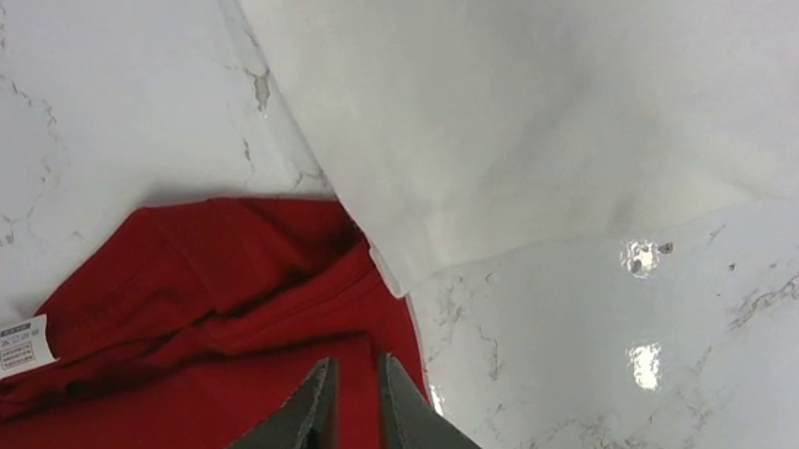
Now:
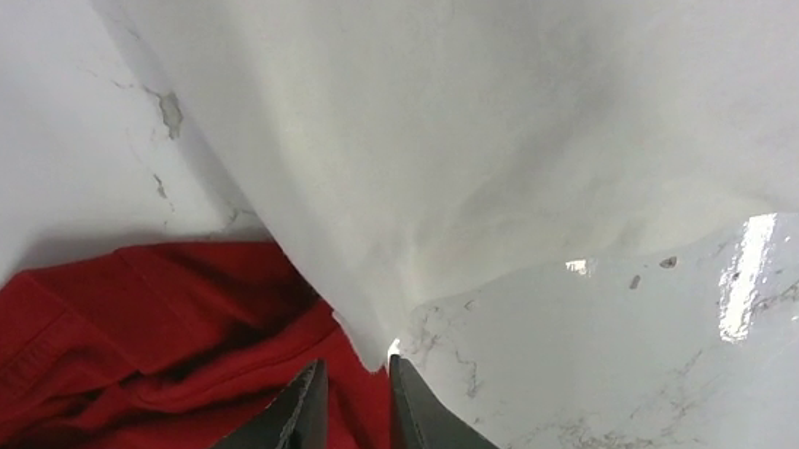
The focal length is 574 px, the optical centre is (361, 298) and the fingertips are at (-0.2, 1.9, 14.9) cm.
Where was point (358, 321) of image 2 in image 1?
[393, 266]
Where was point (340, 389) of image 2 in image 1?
[373, 340]
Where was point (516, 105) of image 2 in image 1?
[523, 87]
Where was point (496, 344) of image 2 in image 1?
[515, 322]
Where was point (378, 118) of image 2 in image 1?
[414, 96]
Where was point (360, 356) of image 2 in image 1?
[395, 295]
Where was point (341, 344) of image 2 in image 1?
[377, 285]
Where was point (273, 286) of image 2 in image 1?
[326, 240]
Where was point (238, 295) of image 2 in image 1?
[297, 245]
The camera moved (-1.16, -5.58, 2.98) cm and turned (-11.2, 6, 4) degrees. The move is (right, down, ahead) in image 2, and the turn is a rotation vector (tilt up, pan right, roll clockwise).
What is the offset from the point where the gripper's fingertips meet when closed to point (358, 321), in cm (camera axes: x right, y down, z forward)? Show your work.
In image 1: (393, 266)
Lens distortion: small
Corrected for the turn = (393, 266) rotated by (11.2, -6, -4) degrees = (326, 151)
Disparity in y = 151 - 321 = -170 px
Pixels from centre = 151 - 298 = -147 px
Depth = (focal length * move down - pixels from centre * move ahead) / disparity = (574 * (-5.58) - (-147) * 2.98) / (-170) = (-3202.92 - (-438.06)) / (-170) = -2764.86 / (-170) = 16.3 cm
Right of the camera = (x - centre x) * depth / focal length = (358 - 361) * 16.3 / 574 = -0.1 cm
Down from the camera = (y - centre y) * depth / focal length = (321 - 298) * 16.3 / 574 = 0.7 cm
From the fingertips = (right, down, depth) - fingertips = (-0.1, 0.7, 16.3) - (-0.2, 1.9, 14.9) = (0.1, -1.2, 1.4) cm
Between the fingers? no
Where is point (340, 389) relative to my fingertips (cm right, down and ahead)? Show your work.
In image 1: (373, 340)
Lens distortion: small
Corrected for the turn = (373, 340) rotated by (11.2, -6, -4) degrees = (312, 228)
Disparity in y = 228 - 389 = -161 px
Pixels from centre = 228 - 298 = -70 px
Depth = (focal length * move down - pixels from centre * move ahead) / disparity = (574 * (-5.58) - (-70) * 2.98) / (-161) = (-3202.92 - (-208.6)) / (-161) = -2994.32 / (-161) = 18.6 cm
Right of the camera = (x - centre x) * depth / focal length = (340 - 361) * 18.6 / 574 = -0.7 cm
Down from the camera = (y - centre y) * depth / focal length = (389 - 298) * 18.6 / 574 = 2.9 cm
From the fingertips = (right, down, depth) - fingertips = (-0.7, 2.9, 18.6) - (-0.2, 1.9, 14.9) = (-0.5, 1.0, 3.7) cm
Between the fingers? no
